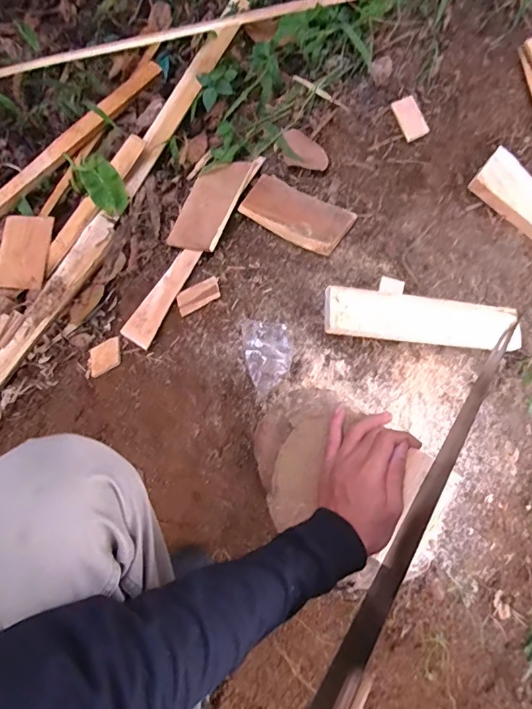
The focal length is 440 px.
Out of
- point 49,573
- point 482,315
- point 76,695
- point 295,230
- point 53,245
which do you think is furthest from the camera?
point 53,245

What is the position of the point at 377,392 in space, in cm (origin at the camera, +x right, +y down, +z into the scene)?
(16.3, 5.5, 64.3)

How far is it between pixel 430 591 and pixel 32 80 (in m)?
1.29

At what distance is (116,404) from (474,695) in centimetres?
73.4

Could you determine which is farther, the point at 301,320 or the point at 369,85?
the point at 369,85

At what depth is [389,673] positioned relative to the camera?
666 millimetres

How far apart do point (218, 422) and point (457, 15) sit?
74.8 centimetres

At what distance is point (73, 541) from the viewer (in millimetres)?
290

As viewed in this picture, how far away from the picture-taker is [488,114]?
70.3cm

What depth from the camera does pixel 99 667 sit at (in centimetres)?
25.6

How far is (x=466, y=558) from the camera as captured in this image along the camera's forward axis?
2.163ft

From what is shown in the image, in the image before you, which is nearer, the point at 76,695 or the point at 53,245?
the point at 76,695

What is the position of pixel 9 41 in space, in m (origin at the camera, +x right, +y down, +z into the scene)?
(-0.632, -0.772, 1.089)

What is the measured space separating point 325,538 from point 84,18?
1.35 m

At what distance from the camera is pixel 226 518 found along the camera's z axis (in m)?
0.64

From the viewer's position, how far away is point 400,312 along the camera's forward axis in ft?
2.06

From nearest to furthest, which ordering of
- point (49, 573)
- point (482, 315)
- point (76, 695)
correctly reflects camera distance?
1. point (76, 695)
2. point (49, 573)
3. point (482, 315)

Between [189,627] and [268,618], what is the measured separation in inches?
2.96

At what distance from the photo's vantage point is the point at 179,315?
70.6cm

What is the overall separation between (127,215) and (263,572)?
728 millimetres

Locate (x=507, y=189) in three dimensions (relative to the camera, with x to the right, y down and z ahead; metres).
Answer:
(0.366, -0.250, 0.669)

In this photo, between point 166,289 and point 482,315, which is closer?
point 482,315

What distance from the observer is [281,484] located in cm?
49.2
